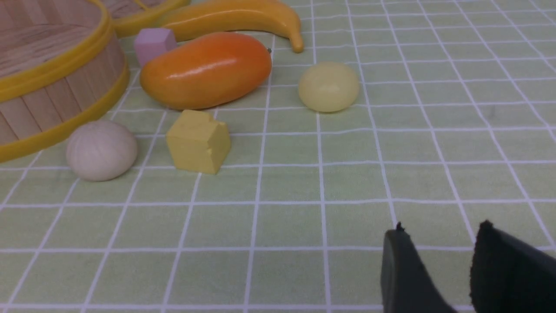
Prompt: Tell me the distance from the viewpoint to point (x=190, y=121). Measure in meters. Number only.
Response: 0.311

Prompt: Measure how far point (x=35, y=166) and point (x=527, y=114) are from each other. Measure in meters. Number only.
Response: 0.428

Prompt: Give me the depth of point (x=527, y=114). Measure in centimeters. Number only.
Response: 35.1

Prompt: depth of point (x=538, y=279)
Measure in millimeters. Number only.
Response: 88

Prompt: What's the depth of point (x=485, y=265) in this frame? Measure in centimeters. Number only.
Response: 10.6

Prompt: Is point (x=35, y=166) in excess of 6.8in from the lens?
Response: Yes

